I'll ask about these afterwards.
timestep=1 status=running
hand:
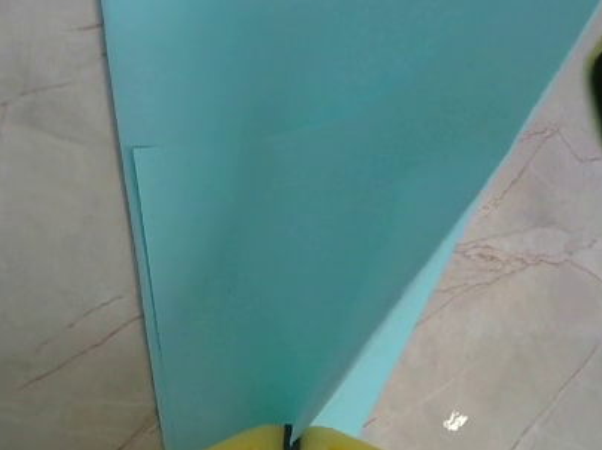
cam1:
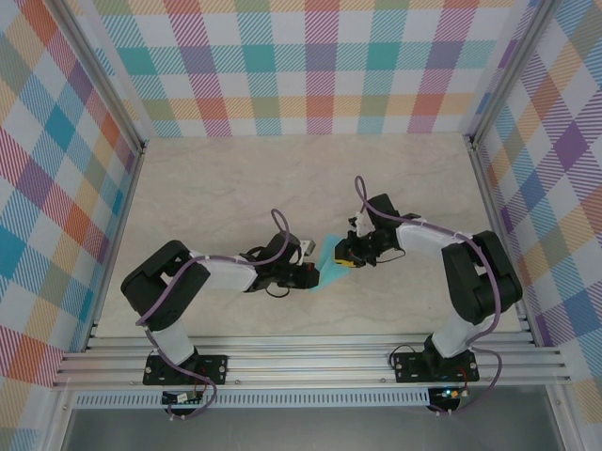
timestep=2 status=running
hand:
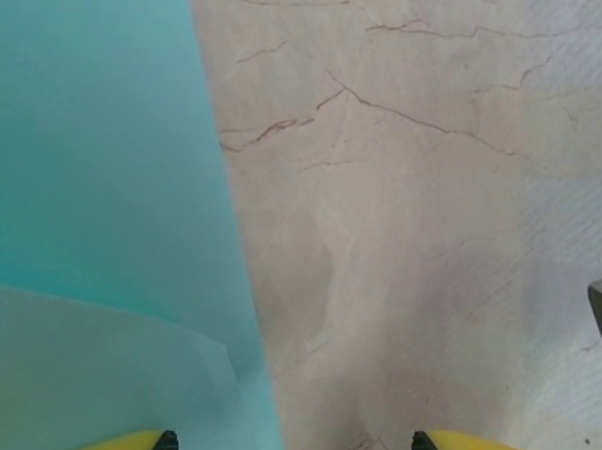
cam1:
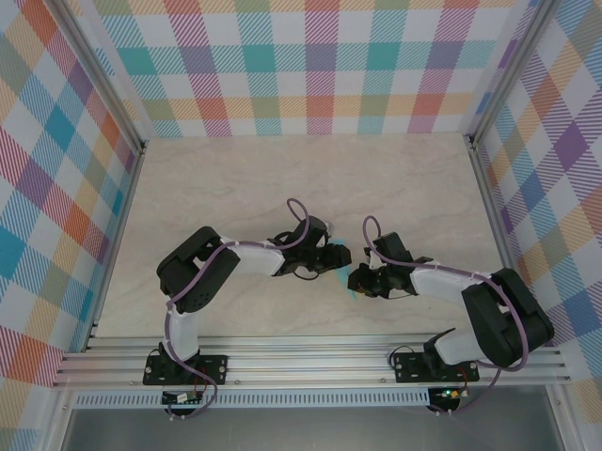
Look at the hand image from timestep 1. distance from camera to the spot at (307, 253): 0.108 m
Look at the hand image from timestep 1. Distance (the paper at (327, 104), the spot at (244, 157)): 0.023 m
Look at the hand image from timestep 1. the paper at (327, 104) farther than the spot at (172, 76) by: 0.023 m
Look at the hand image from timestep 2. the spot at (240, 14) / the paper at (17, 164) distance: 0.047 m
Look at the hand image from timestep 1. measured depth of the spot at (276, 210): 0.104 m
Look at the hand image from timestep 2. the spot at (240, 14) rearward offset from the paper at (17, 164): 0.025 m
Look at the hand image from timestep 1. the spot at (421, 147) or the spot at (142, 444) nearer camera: the spot at (142, 444)
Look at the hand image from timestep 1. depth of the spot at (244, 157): 0.100 m
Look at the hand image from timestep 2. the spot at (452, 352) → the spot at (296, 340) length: 0.071 m
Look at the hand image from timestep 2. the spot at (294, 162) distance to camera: 0.115 m
